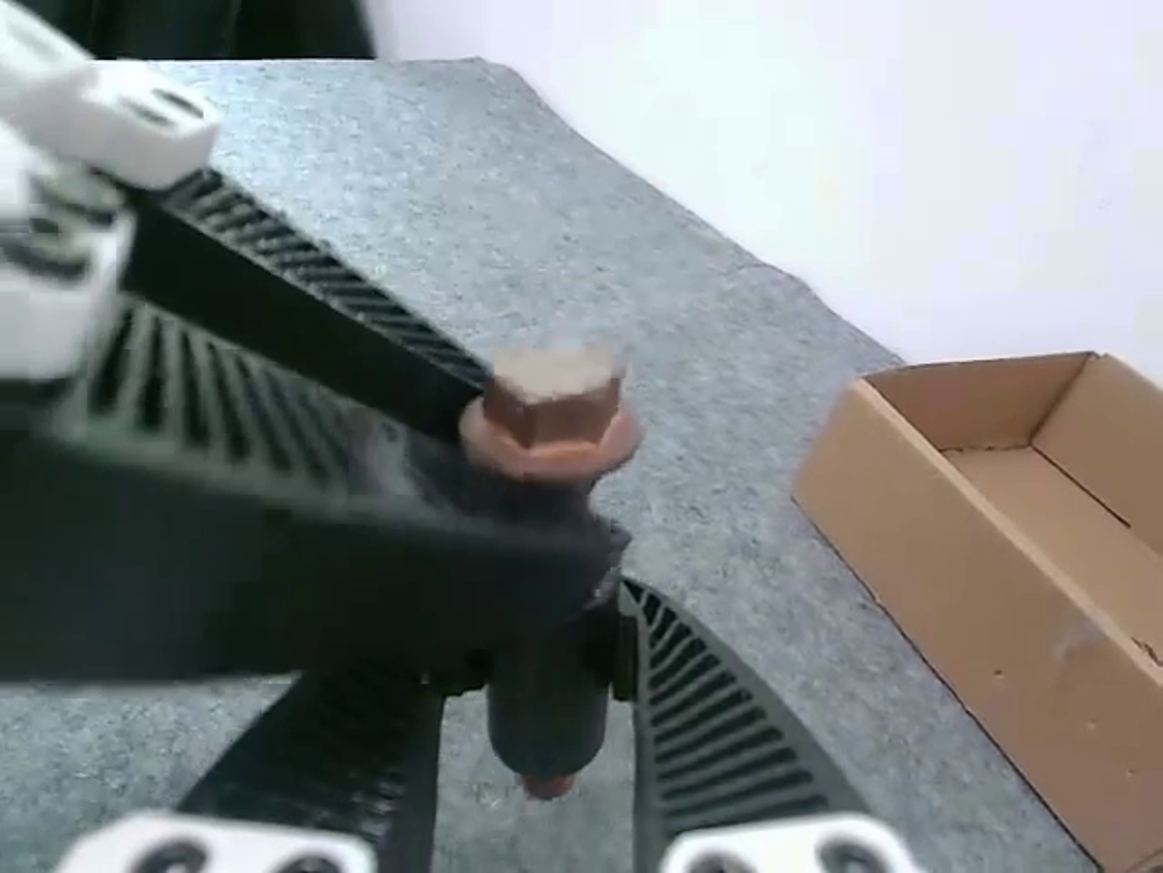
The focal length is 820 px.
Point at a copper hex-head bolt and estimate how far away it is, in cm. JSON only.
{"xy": [551, 419], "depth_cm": 9.1}
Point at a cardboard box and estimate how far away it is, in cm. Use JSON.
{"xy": [947, 531], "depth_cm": 30.5}
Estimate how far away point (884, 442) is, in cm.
32.7
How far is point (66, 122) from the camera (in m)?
0.077
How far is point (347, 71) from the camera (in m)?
0.645
